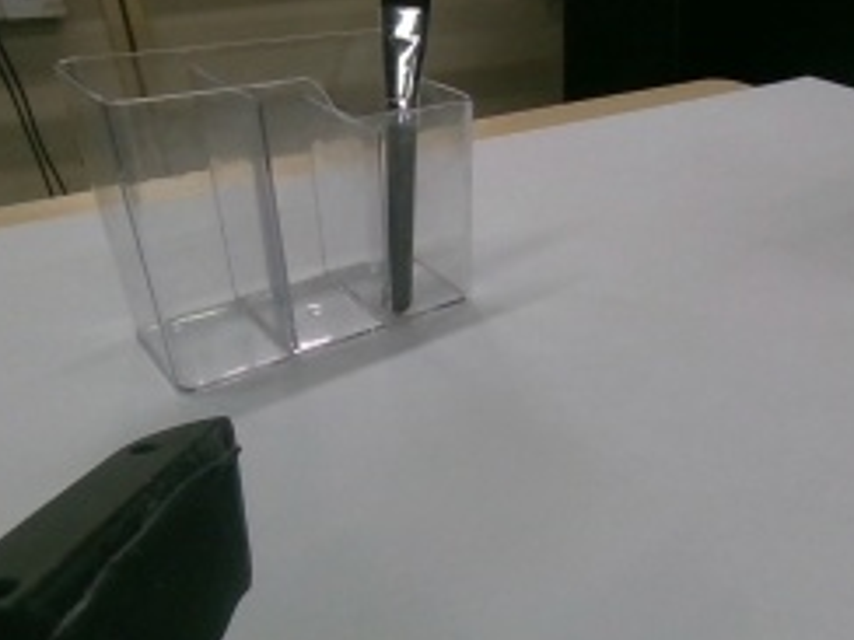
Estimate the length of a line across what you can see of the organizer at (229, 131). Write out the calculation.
Actual size ≈ 11.2 cm
Edges: (251, 45), (339, 336)
Size in the image = √((339 - 251)² + (336 - 45)²) = 304 px
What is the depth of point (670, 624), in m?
0.198
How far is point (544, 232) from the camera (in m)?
0.397
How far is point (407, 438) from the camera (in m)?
0.255
